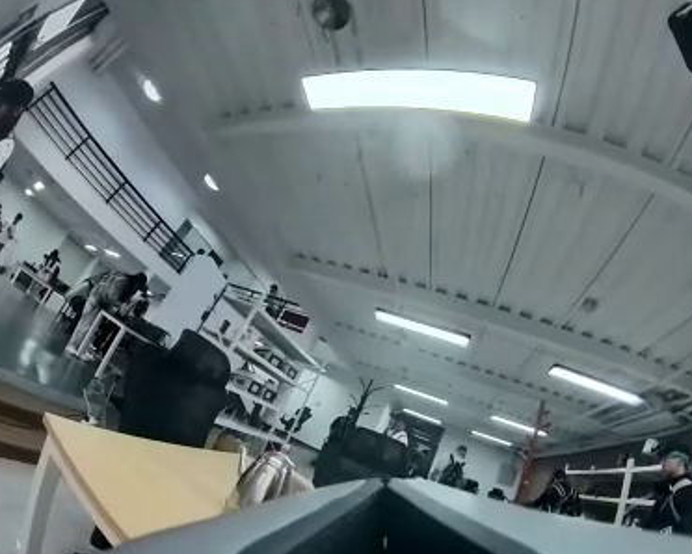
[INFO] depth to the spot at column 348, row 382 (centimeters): 363.7
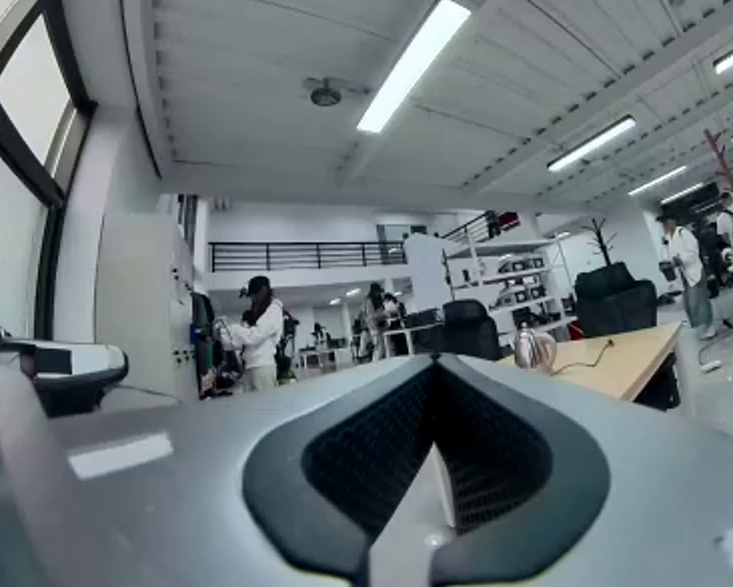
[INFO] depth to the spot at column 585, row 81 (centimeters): 127.3
